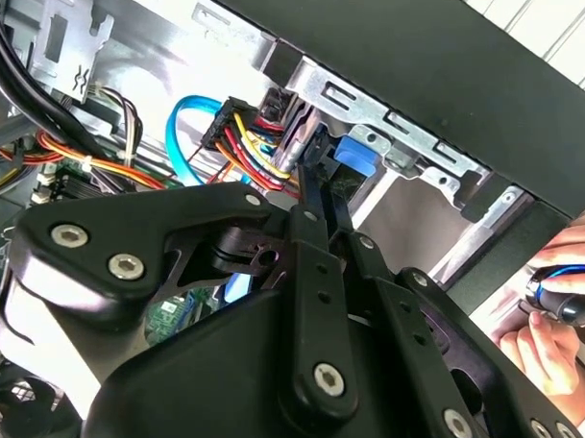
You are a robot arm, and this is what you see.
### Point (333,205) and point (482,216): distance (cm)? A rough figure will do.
around 6 cm

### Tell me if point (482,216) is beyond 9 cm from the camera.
yes

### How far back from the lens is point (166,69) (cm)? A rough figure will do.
around 28 cm

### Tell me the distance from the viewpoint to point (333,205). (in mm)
around 145 mm

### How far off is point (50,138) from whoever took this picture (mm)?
around 210 mm

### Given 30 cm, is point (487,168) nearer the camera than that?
yes

